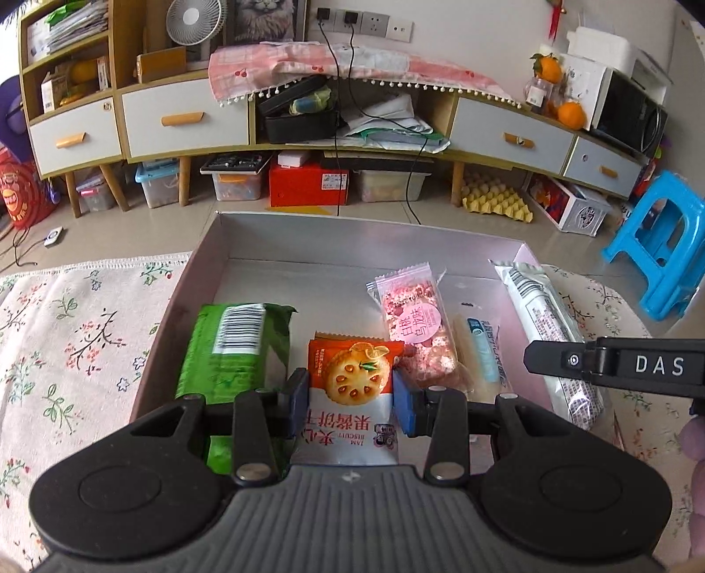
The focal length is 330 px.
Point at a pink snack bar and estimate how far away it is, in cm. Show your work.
Location: (417, 326)
Endpoints: (389, 335), (446, 318)
Apparent size = √((446 - 389)² + (335 - 318)²) = 59 px
Physical size ≈ 3.5 cm
Depth = focal length · physical size / apparent size = 330 · 3.5 / 59 = 19.6 cm
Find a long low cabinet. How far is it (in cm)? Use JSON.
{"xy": [185, 118], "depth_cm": 67.5}
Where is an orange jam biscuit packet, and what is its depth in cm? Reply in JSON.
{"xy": [352, 388], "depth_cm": 15.7}
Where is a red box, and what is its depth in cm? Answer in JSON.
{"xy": [308, 180], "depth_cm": 87.8}
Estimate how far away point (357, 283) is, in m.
0.249
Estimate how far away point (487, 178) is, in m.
1.149
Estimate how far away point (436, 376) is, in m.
0.164
